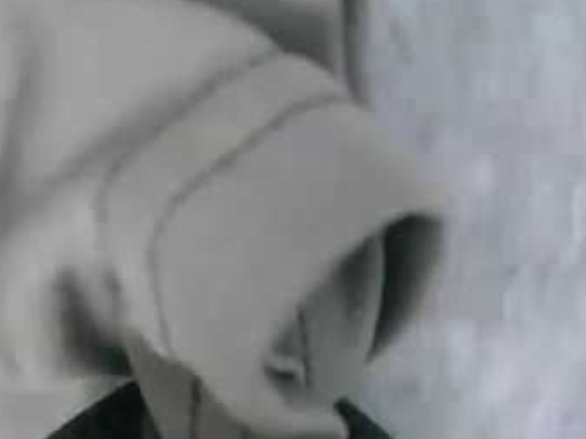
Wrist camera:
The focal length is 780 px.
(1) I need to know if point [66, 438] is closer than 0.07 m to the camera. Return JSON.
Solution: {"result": false}
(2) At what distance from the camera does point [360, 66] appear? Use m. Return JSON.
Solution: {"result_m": 0.125}
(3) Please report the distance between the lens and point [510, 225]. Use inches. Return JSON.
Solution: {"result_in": 5.3}
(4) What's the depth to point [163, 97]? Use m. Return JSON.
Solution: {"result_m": 0.104}
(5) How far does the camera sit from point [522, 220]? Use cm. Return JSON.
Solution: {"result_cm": 13.5}
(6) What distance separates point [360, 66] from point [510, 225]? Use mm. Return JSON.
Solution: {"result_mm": 38}
